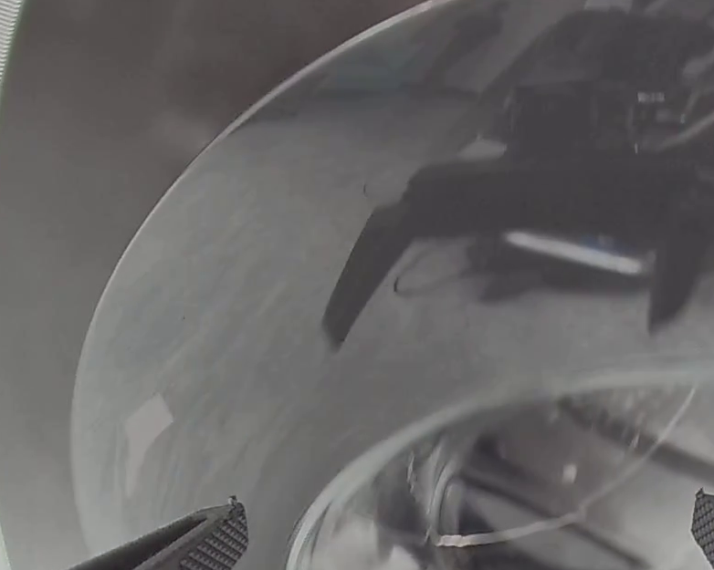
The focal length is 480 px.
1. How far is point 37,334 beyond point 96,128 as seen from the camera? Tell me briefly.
The additional distance from the camera to point 37,334, beyond point 96,128, is 0.030 m.
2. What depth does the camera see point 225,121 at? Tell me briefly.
Point 225,121 lies at roughly 0.147 m from the camera.
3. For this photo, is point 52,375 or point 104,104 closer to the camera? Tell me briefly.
Comparing how far point 52,375 and point 104,104 are from the camera, the nearer is point 104,104.
